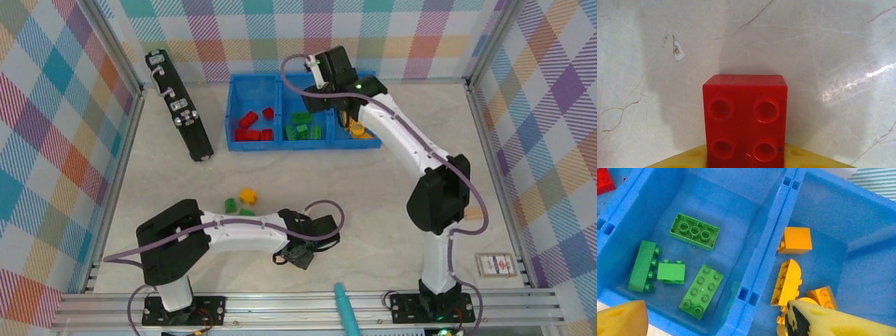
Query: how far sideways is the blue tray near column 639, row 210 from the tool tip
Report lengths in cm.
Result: That's 8.4 centimetres left.
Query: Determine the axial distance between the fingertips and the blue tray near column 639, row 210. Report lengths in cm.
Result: 16.9 centimetres from the fingertips.
